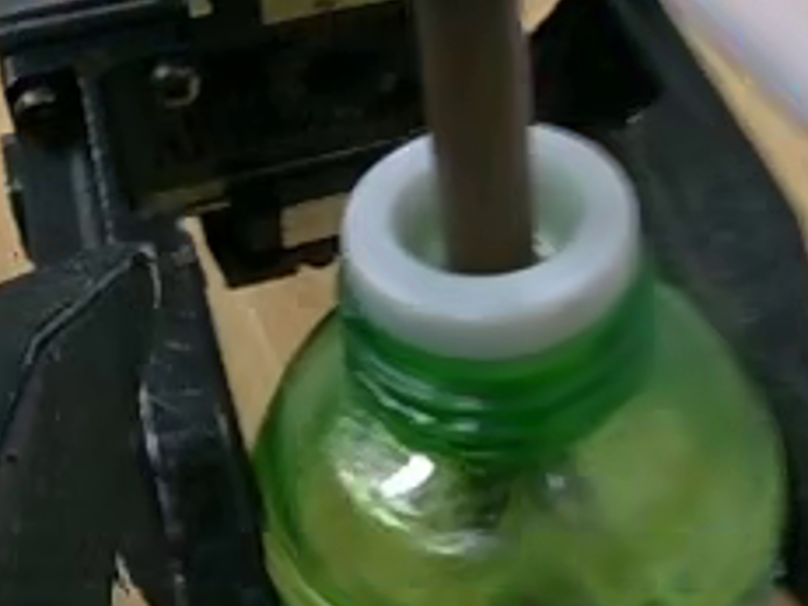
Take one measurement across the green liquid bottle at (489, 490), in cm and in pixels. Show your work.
Physical size: about 4.1 cm
Opposite edges: (267, 522), (776, 449)
Size in pixels = sqrt((776 - 267)^2 + (522 - 449)^2) = 514 px
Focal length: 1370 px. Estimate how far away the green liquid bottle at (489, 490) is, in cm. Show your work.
Distance = focal length * physical size / size in pixels = 1370 * 4.1 / 514 = 10.9 cm
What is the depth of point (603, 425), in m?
0.10
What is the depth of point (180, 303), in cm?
12.9
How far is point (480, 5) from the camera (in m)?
0.09
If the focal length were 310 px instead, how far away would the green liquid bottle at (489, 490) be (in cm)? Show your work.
Distance = focal length * physical size / size in pixels = 310 * 4.1 / 514 = 2.5 cm
